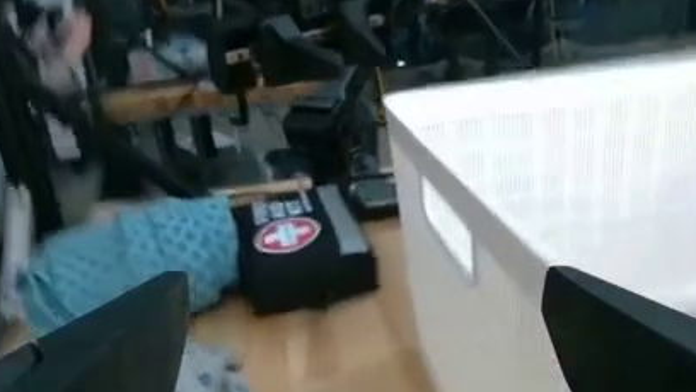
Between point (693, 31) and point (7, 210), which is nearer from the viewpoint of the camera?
point (7, 210)

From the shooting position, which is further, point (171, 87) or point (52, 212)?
point (171, 87)

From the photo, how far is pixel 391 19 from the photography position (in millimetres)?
535

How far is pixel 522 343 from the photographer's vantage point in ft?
0.74

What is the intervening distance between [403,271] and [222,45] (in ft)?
0.97

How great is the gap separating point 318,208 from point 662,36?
4.60 meters

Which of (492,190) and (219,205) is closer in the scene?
(492,190)

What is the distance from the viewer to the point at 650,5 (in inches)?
167.95

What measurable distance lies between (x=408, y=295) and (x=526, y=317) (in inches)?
13.65

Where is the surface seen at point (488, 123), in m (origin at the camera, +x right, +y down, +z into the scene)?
(0.109, -0.056, 0.439)

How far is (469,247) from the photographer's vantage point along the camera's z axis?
0.935ft

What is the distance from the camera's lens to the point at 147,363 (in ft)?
0.28

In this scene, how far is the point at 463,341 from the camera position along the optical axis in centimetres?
32.0

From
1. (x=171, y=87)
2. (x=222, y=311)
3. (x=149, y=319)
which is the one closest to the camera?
(x=149, y=319)

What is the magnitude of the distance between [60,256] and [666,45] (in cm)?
478.8

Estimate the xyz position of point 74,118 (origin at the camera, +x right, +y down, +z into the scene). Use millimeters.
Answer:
(-307, -87, 615)

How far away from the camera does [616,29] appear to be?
428.2 cm

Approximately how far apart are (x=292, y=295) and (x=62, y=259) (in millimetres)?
214

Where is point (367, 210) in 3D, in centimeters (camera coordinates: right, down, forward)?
(2.4, 1.9, 72.0)

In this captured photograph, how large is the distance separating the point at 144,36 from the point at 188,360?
2.06 metres

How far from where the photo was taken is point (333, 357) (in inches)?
18.90

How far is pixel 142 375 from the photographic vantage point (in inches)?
3.27

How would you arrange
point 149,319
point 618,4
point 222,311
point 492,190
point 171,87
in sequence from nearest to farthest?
point 149,319 → point 492,190 → point 222,311 → point 171,87 → point 618,4
